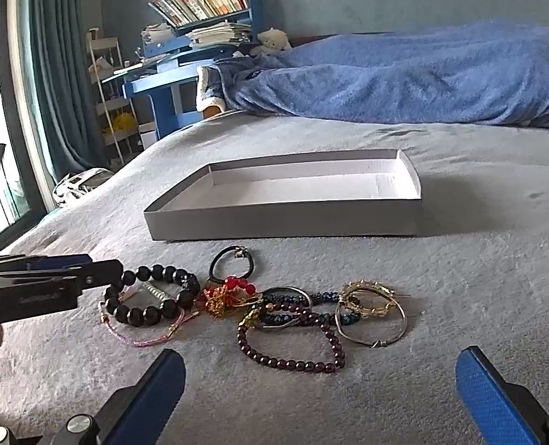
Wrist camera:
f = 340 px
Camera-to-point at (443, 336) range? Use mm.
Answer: 180
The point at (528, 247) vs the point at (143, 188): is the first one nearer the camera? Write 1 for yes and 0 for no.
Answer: 1
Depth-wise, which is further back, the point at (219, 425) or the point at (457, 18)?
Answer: point at (457, 18)
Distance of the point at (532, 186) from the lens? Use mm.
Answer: 375
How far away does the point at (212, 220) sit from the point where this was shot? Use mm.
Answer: 339
